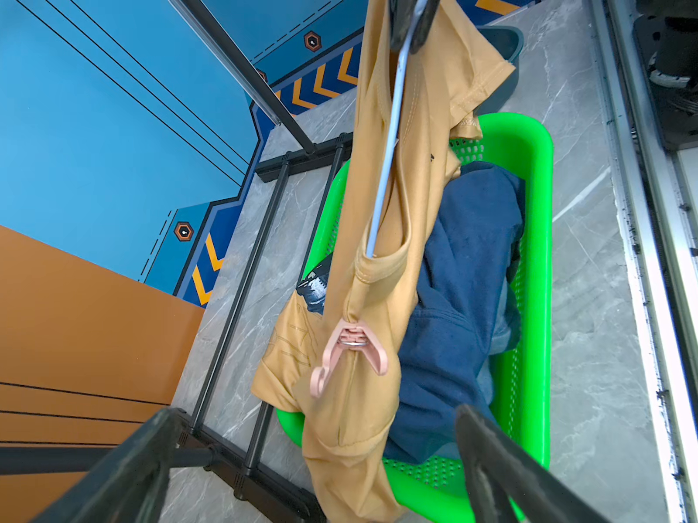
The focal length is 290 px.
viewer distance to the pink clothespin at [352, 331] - 174 millimeters
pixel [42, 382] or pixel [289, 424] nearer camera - pixel [289, 424]
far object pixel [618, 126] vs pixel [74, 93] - pixel [74, 93]
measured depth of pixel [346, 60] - 736 millimeters
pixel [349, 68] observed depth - 754 millimeters
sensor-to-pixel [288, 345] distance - 332 millimeters
